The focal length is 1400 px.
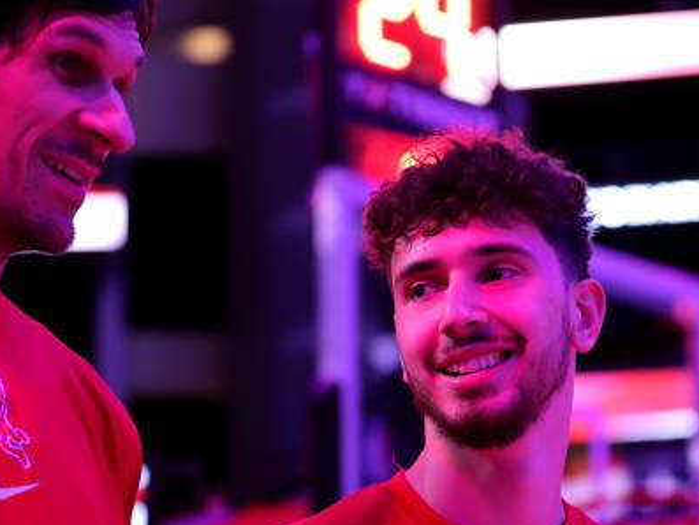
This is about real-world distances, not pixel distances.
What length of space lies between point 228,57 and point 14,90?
455 inches

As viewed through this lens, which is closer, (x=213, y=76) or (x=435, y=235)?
(x=435, y=235)

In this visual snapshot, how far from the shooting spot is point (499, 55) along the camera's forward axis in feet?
20.1

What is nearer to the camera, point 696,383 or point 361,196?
point 361,196

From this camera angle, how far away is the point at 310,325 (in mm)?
12228

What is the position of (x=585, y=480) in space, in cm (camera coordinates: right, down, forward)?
(185, 170, 1098)

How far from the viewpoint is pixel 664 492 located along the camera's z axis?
712 centimetres

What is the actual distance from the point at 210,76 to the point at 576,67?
3633 mm

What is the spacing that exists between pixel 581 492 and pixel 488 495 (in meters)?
6.58

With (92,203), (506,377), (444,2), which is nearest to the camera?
(506,377)

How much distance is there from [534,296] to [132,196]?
38.8 feet

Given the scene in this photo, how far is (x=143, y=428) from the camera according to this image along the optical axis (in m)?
13.4

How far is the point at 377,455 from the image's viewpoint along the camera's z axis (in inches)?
227

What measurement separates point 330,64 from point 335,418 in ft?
3.98

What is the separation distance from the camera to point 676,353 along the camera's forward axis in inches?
672

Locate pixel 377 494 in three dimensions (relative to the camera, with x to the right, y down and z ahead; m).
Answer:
(0.04, 0.37, 2.24)

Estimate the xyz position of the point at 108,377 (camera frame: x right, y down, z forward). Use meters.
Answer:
(-2.24, 1.07, 13.02)

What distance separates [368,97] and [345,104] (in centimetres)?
18

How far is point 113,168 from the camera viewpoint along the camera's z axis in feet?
42.7

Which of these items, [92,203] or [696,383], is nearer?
[696,383]

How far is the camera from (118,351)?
43.3 feet

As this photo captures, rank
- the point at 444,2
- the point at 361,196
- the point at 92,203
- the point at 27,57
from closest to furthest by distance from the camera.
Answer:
1. the point at 27,57
2. the point at 361,196
3. the point at 444,2
4. the point at 92,203

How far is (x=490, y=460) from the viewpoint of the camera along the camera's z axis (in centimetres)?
217
